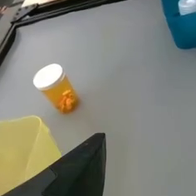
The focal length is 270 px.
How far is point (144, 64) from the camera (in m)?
0.450
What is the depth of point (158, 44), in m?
0.471
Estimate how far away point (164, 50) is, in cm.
45.6
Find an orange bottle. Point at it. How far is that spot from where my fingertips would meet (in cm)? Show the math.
Where the fingertips would meet: pixel (155, 145), depth ≈ 11.0 cm
Orange bottle: pixel (55, 88), depth ≈ 39.1 cm
Ahead = object depth − fingertip depth = 39.1 − 11.0 = 28.1 cm
Right of the fingertips ≈ -11.9 cm
Down from the fingertips ≈ -3.3 cm
Total distance = √(ahead² + right² + down²) = √(28.1² + (-11.9)² + (-3.3)²) = 30.7 cm
